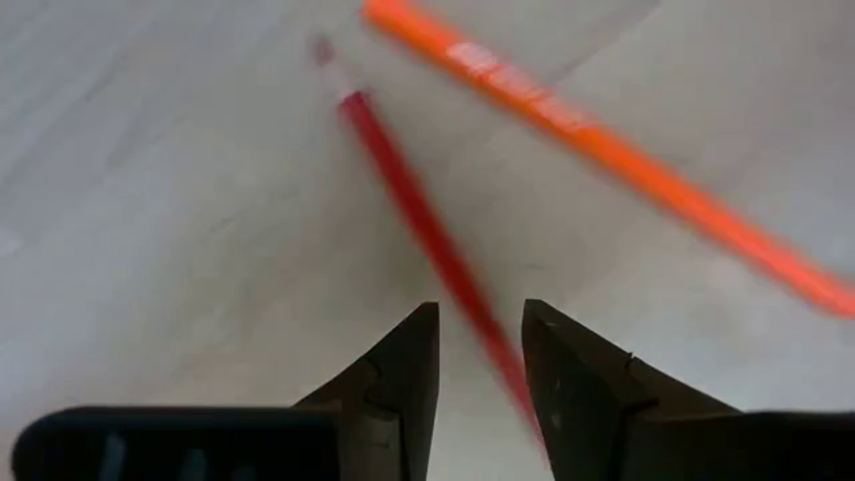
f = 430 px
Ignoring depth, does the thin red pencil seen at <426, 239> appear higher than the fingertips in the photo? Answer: Yes.
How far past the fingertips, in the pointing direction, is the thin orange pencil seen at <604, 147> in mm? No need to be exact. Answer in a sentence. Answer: The remaining forward travel before the fingers are even with the thin orange pencil seen at <604, 147> is 22 mm.
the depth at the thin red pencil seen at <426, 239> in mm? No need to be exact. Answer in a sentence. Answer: The distance between the lens and the thin red pencil seen at <426, 239> is 115 mm.
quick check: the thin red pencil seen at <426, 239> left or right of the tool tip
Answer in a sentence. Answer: The thin red pencil seen at <426, 239> is positioned to the gripper's left.
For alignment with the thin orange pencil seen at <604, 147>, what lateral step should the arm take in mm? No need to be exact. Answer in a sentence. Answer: Laterally, the thin orange pencil seen at <604, 147> lies away from the gripper tips by 36 mm to the right.
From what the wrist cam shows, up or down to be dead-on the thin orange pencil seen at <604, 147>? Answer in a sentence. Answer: Per the wrist feed, pointing the jaws at the thin orange pencil seen at <604, 147> needs a move up.
